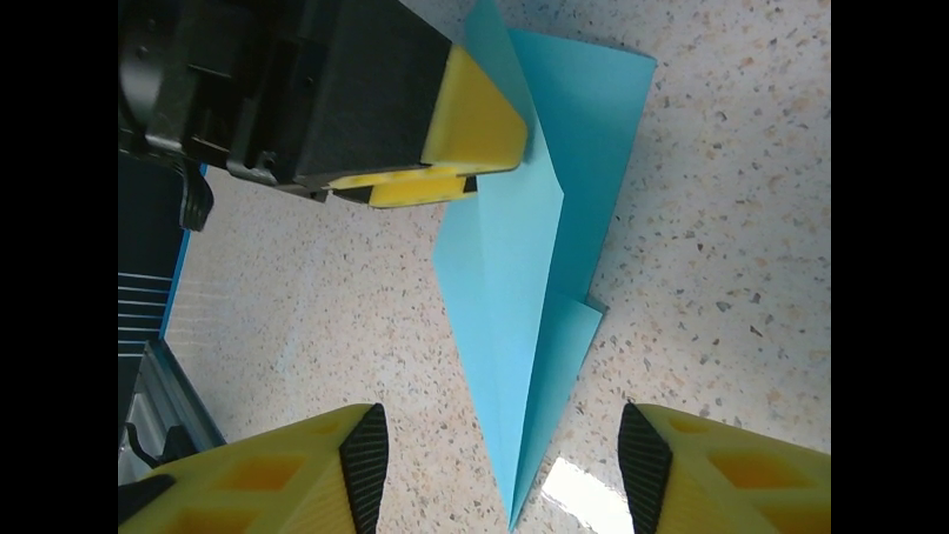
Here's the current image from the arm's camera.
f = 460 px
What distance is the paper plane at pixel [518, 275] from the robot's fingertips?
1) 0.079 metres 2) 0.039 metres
1)
